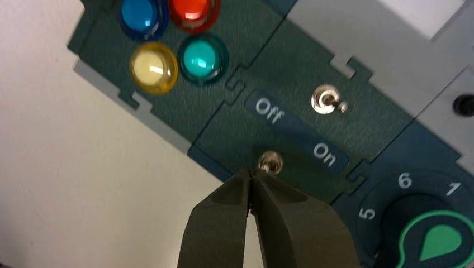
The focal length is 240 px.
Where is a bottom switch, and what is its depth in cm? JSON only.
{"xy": [270, 162], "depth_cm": 16.1}
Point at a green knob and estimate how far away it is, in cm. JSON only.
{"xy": [438, 239], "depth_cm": 13.7}
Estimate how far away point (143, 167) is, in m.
0.274
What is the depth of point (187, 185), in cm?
27.2
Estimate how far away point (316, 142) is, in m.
0.156
